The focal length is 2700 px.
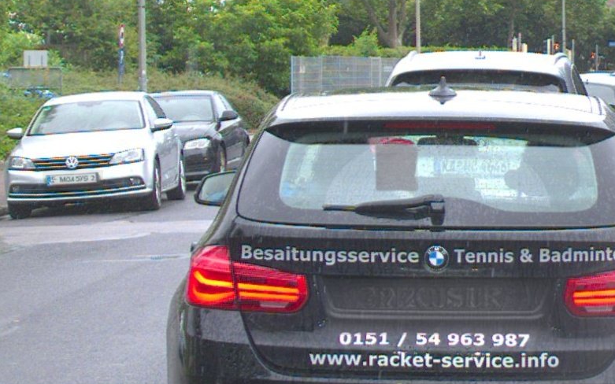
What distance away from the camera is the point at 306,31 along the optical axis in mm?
73611

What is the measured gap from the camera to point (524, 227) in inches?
340

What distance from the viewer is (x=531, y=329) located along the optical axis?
798cm

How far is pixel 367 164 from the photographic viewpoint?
9.77 m

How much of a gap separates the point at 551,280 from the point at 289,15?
6510 cm

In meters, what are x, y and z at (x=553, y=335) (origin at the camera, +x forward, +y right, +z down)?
(7.97, 0.73, 0.42)

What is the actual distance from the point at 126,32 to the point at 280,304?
205 feet

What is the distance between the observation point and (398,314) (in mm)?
8064

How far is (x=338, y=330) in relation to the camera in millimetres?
8028

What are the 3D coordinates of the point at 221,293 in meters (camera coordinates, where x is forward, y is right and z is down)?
(8.21, -0.26, 0.30)

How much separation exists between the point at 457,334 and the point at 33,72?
47916mm

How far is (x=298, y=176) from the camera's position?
321 inches

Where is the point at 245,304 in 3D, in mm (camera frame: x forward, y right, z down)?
(8151, -187, 334)

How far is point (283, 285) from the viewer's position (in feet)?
26.4

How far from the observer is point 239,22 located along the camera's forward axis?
72387 mm
